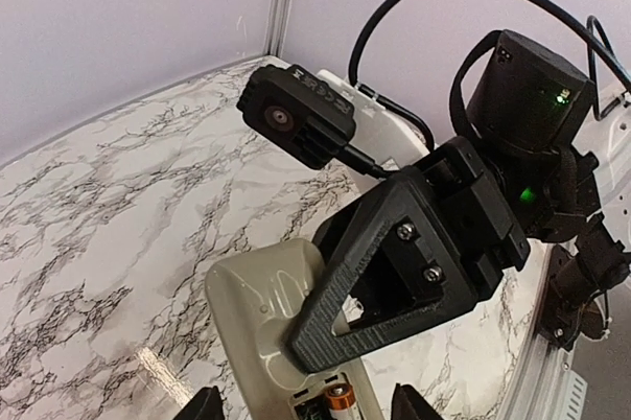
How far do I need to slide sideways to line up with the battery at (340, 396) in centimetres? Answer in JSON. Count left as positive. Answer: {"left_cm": -1.2}
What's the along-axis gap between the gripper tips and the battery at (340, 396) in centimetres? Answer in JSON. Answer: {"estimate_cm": 1.5}
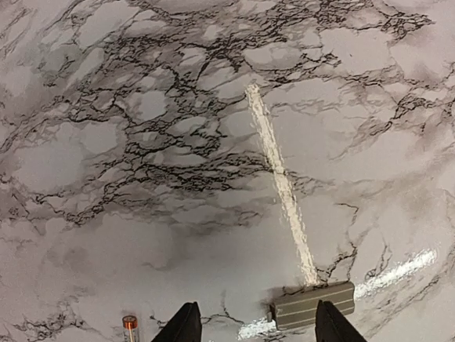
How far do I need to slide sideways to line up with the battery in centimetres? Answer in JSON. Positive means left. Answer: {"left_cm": 8.8}
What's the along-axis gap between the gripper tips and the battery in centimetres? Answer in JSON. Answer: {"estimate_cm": 3.4}
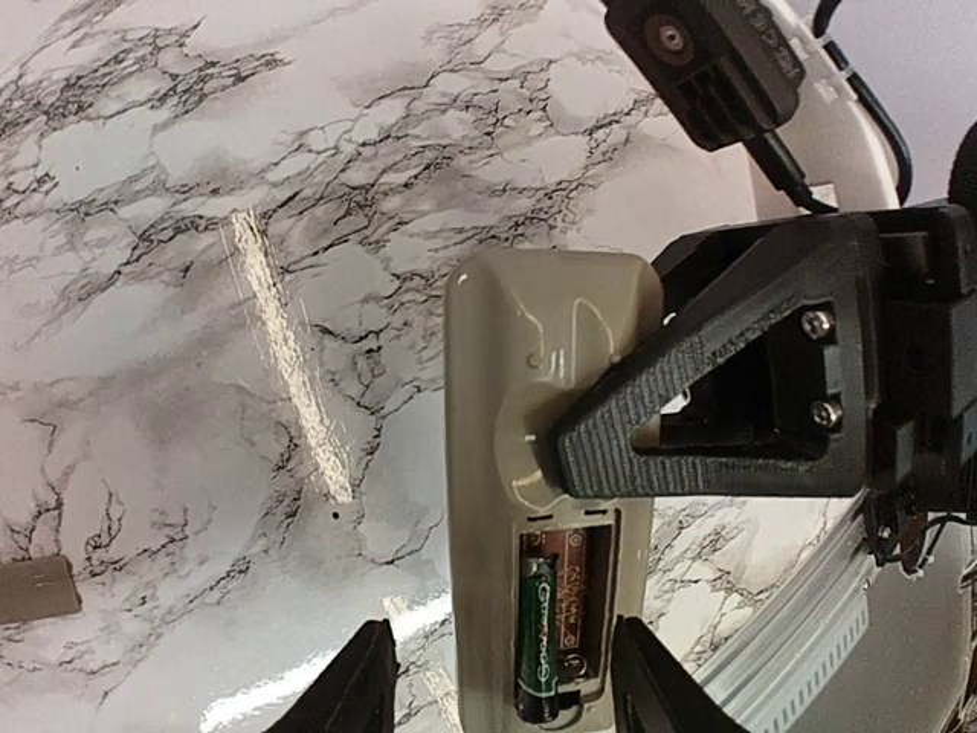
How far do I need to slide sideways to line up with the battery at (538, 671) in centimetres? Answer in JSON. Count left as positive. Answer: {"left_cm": -0.8}
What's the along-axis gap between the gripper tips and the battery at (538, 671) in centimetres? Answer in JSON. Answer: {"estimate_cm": 0.7}
